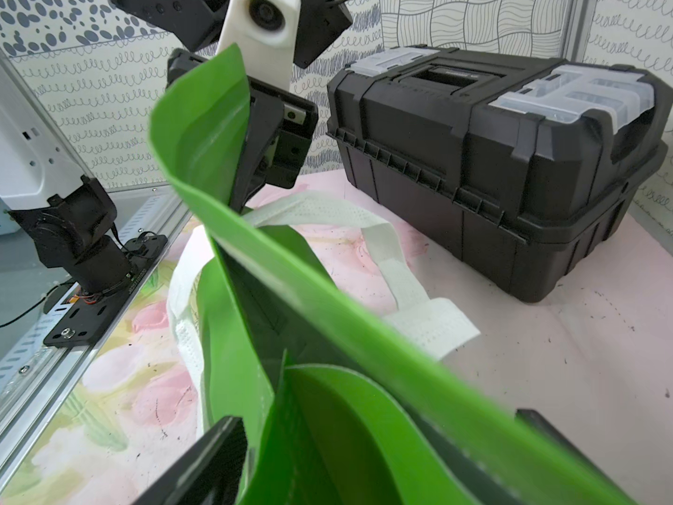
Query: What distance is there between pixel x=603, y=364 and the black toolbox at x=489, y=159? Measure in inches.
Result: 8.2 in
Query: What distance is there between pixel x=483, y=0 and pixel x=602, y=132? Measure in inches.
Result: 16.4 in
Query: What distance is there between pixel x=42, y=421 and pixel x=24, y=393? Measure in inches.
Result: 2.4 in
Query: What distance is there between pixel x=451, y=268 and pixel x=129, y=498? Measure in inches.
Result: 15.0 in
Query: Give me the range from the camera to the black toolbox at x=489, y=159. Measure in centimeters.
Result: 27.6 cm
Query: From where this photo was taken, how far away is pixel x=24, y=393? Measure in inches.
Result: 16.2 in
